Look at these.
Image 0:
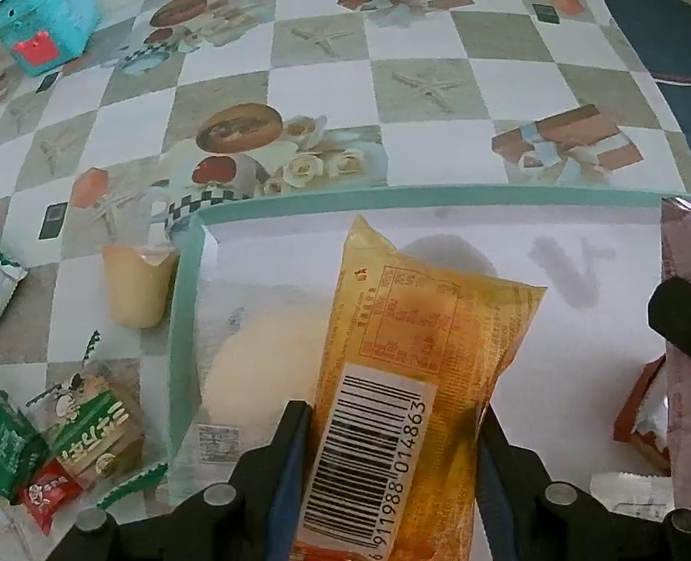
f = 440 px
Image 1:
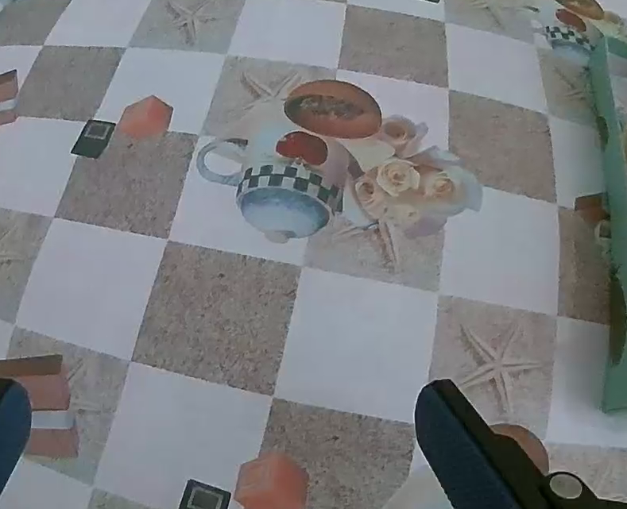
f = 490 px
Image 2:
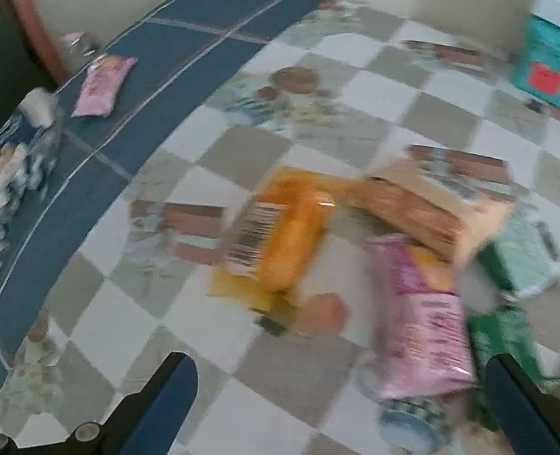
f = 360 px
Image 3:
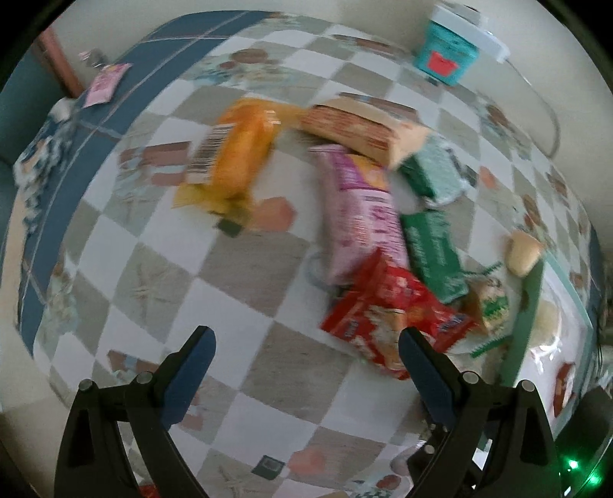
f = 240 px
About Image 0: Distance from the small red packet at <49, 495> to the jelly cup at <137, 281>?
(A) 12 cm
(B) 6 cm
A
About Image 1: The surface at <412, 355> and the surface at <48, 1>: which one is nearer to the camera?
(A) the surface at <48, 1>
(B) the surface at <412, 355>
B
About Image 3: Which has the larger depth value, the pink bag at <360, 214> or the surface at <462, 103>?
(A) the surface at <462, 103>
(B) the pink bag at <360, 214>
A
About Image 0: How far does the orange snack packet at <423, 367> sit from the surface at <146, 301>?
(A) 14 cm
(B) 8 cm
A
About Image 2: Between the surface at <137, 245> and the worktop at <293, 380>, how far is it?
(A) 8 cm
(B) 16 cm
B
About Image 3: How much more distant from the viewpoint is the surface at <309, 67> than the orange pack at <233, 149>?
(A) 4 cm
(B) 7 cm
B
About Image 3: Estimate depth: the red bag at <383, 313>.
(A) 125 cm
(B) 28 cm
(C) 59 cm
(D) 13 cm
D
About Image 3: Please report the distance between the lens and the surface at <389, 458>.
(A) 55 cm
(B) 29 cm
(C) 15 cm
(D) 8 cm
C
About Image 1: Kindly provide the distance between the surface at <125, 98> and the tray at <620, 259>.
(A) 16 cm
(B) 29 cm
B
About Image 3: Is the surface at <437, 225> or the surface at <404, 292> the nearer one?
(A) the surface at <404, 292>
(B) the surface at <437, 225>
A
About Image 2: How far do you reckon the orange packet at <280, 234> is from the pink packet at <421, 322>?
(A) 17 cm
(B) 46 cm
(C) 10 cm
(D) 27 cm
C
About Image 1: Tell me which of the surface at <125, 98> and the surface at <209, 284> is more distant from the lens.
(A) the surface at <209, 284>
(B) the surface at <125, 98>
B
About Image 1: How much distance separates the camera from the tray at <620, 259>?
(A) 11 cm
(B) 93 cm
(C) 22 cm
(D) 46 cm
C
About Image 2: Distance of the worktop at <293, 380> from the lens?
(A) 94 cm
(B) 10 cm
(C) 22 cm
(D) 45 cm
C
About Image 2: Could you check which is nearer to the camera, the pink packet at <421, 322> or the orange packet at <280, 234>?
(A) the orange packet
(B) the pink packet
B
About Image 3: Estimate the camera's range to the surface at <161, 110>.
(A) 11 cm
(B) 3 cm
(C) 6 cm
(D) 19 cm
D
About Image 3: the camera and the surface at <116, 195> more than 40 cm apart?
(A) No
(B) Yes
A
